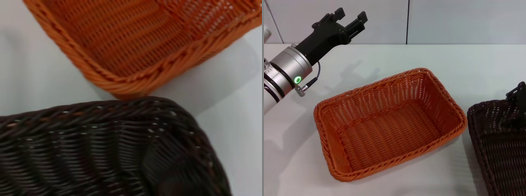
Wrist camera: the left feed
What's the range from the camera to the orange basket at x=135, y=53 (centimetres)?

Approximately 29.7 centimetres.

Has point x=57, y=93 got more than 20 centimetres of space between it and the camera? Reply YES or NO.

YES

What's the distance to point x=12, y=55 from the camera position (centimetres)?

Its depth is about 29.7 centimetres.

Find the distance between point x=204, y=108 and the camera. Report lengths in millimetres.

Somewhere near 285 millimetres.

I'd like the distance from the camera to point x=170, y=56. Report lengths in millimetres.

It's 200 millimetres away.

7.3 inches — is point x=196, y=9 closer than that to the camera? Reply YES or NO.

NO

